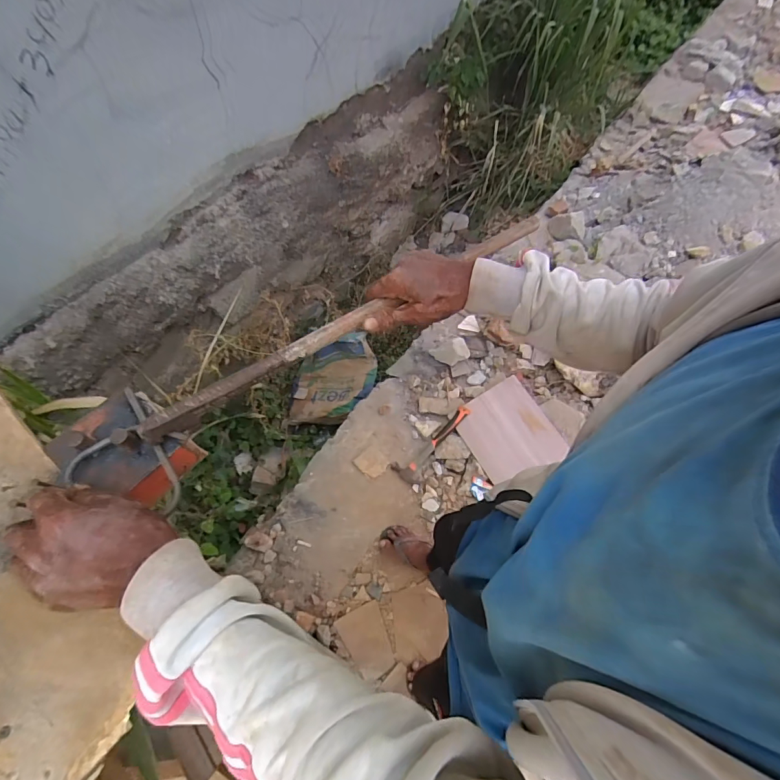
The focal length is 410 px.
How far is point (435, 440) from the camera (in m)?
1.420
